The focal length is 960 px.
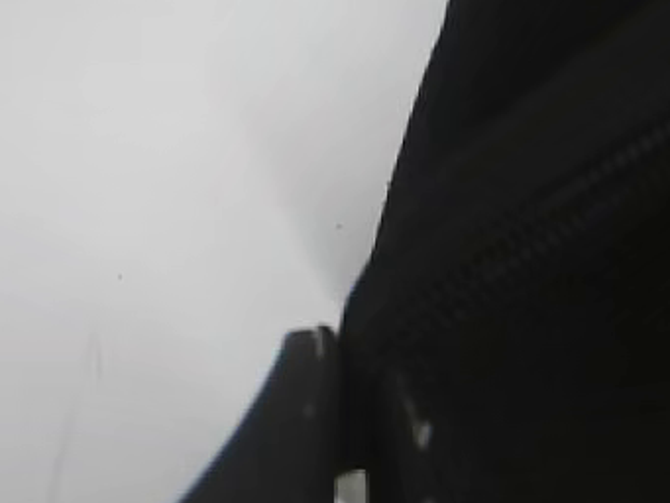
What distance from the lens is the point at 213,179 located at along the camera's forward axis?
309 millimetres

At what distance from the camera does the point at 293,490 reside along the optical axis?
0.278 ft

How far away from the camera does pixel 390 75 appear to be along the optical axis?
33.7 centimetres

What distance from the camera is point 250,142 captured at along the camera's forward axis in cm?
31.9

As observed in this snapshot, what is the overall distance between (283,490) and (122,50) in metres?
0.287

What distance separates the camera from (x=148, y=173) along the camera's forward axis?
12.23 inches

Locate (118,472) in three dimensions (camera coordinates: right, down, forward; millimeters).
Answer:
(-55, 55, 253)

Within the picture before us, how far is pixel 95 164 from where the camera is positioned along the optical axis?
314 millimetres

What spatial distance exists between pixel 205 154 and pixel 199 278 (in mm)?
49

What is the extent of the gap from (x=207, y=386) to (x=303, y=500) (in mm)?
184

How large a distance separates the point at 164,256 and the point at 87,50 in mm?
101

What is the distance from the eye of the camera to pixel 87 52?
1.134ft

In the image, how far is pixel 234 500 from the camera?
84 millimetres

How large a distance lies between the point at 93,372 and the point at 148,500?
0.040m

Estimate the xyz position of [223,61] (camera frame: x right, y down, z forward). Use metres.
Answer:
(-0.040, -0.068, 0.343)

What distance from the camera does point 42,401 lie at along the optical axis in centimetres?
26.7

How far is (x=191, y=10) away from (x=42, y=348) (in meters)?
0.147

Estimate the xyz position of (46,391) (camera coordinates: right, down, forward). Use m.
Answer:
(-0.078, 0.038, 0.268)
